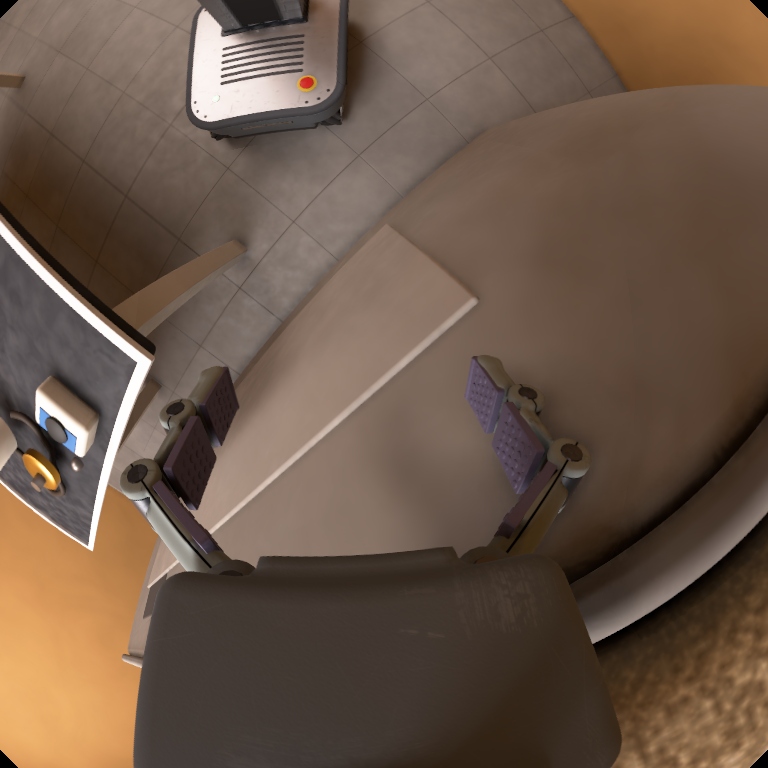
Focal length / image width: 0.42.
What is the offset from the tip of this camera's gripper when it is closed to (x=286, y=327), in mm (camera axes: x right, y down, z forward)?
(-279, -168, 782)

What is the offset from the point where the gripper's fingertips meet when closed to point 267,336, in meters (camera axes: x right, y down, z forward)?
(-0.419, -0.175, 0.987)

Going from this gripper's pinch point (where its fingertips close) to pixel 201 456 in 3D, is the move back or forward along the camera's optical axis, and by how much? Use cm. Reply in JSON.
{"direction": "back", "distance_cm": 4.1}

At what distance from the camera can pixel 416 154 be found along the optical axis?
32.53 inches

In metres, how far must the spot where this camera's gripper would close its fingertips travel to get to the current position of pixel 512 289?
0.147

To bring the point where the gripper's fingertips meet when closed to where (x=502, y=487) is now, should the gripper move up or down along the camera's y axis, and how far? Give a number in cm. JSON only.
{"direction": "down", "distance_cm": 4.8}

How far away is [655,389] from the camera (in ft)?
0.323

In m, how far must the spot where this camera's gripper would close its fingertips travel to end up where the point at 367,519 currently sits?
0.096

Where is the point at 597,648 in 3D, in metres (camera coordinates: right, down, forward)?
(0.120, 0.149, 0.106)

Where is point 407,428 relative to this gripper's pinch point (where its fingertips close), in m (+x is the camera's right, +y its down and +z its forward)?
(0.030, 0.031, 0.072)

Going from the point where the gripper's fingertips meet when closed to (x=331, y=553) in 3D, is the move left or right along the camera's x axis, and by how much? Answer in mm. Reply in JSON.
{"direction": "left", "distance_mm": 20}

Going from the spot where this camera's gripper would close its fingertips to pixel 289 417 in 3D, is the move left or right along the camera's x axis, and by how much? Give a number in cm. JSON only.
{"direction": "left", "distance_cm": 10.4}

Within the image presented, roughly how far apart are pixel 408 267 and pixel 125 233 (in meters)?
1.140

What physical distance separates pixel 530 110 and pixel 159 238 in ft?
4.506

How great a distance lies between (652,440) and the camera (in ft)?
0.296

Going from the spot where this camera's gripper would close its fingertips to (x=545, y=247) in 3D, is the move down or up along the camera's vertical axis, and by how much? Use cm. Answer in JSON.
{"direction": "up", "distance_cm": 10.4}

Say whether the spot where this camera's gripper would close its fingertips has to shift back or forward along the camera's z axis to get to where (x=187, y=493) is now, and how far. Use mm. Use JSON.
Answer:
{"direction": "back", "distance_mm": 54}

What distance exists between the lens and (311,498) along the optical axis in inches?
9.71

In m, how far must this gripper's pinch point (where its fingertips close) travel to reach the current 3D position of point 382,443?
0.094

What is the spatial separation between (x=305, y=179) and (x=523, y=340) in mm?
962
